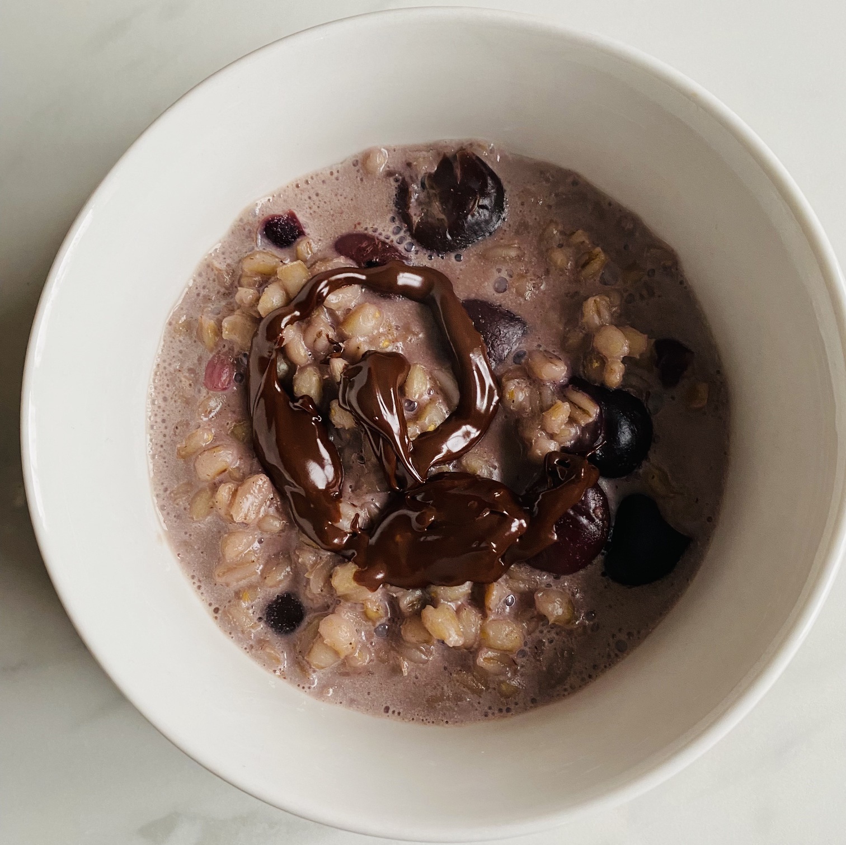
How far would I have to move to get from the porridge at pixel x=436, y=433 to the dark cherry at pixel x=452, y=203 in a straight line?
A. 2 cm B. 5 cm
B. 5 cm
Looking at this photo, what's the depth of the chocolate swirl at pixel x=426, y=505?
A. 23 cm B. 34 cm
A. 23 cm
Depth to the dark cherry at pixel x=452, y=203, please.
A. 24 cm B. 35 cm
A. 24 cm
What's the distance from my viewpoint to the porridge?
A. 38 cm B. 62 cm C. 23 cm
C. 23 cm
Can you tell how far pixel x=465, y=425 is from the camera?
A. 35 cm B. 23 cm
B. 23 cm
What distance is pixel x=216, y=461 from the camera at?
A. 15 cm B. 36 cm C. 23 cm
C. 23 cm
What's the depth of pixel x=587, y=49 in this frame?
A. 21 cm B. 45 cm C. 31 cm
A. 21 cm
